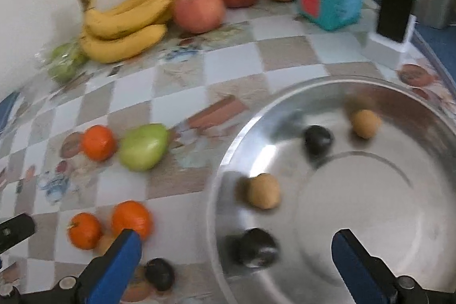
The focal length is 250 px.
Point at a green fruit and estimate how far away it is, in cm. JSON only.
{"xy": [144, 146], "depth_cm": 20.9}
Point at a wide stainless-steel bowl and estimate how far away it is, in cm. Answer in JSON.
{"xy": [407, 189], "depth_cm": 17.1}
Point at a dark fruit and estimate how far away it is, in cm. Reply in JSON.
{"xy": [159, 272], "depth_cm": 16.5}
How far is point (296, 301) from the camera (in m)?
0.156
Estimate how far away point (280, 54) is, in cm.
26.5
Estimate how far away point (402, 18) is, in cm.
17.6
